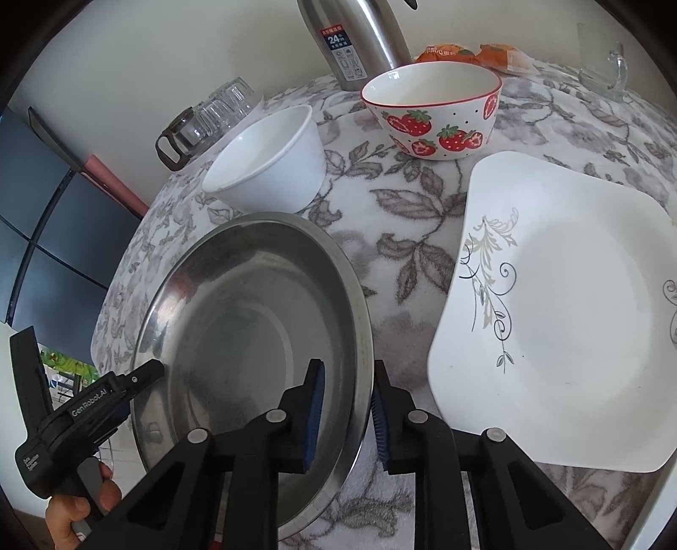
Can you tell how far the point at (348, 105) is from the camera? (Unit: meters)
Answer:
0.272 meters
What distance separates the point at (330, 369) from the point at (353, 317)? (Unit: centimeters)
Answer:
4.4 centimeters
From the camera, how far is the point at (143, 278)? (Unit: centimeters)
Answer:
31.9 centimeters
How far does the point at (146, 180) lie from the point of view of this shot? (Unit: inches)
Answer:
35.0 inches
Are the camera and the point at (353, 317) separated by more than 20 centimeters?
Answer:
no
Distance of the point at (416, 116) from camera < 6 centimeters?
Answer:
no
